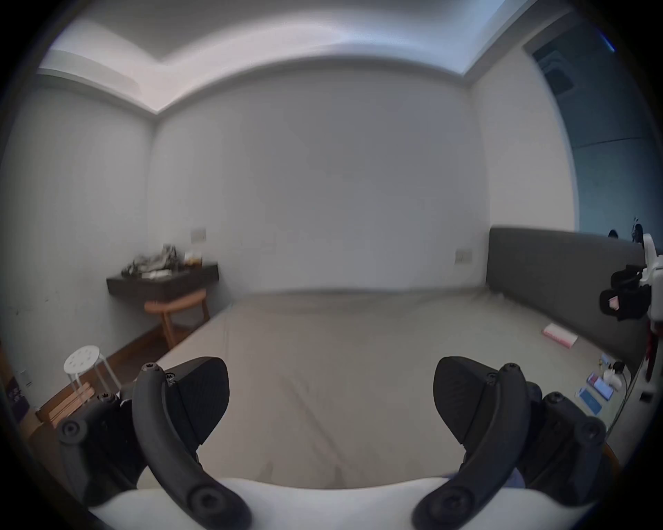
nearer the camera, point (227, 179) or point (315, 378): point (315, 378)
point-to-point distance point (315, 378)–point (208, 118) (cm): 211
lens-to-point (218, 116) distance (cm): 121
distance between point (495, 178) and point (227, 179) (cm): 218
